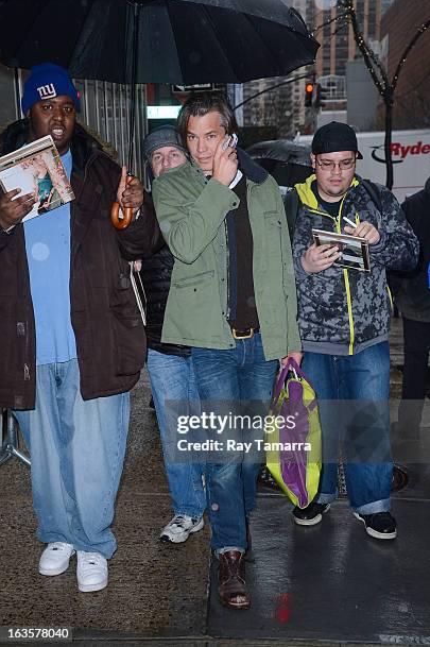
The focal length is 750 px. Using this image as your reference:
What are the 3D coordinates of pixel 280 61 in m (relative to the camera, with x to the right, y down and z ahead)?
(0.35, -1.40, 3.98)

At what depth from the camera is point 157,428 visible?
5.79 meters

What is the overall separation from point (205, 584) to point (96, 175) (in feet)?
6.48

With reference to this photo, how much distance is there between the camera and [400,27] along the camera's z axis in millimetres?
64419

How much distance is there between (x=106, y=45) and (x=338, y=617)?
10.3ft

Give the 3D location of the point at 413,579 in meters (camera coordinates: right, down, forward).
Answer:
(0.95, 1.23, 3.58)

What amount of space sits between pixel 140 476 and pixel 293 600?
1727mm

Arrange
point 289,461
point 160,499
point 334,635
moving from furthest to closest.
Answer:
point 160,499
point 289,461
point 334,635

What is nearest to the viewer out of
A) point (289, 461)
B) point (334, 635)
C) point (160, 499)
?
point (334, 635)

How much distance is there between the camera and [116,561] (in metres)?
3.78

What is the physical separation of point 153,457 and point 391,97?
905 cm

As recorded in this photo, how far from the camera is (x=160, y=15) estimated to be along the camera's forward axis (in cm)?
399

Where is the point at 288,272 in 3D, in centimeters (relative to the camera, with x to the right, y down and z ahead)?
(36, -25, 363)

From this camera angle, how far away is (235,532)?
11.6ft

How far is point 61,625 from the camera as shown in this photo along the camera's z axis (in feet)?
10.5

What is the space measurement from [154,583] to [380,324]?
1.75 m

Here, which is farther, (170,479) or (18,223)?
(170,479)

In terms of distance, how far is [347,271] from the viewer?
3.91m

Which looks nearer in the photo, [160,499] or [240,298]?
[240,298]

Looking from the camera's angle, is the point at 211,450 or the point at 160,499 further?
the point at 160,499

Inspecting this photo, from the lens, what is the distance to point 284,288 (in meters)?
3.58

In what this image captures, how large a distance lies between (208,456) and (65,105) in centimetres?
170

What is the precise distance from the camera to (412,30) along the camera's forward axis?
189ft
